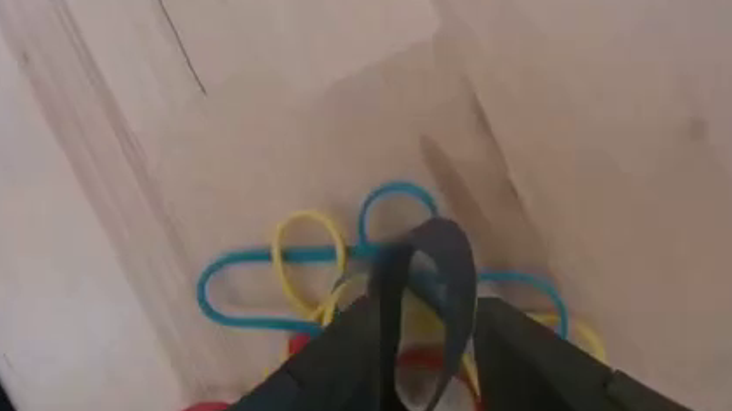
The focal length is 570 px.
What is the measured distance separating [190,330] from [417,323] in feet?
0.234

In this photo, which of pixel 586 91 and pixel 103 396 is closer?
pixel 586 91

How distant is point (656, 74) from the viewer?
129mm

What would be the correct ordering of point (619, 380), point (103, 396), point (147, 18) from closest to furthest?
point (619, 380) → point (147, 18) → point (103, 396)

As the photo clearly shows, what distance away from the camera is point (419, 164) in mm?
145

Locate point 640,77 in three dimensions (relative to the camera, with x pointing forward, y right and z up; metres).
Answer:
(0.130, 0.063, 0.029)

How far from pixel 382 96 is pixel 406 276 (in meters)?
0.046

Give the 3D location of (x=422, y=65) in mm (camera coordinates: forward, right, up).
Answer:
(141, 14, 34)

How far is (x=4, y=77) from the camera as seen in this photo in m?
0.171

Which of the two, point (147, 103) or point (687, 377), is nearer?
point (687, 377)

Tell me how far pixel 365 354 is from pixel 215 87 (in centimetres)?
10.0

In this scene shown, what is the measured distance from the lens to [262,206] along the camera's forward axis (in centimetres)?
15.6

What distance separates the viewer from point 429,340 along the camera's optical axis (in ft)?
0.449

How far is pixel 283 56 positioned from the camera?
0.149 metres

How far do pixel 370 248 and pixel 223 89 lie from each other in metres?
0.058

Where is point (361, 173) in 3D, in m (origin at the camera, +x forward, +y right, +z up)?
(0.148, -0.001, 0.008)

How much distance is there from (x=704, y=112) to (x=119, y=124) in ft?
0.496

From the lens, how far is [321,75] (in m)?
0.147

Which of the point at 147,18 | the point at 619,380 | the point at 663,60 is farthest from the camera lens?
the point at 147,18

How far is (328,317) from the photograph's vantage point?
0.151 meters

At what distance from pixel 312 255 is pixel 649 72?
94 millimetres

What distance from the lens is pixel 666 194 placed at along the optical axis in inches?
5.22

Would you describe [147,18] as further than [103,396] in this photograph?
No
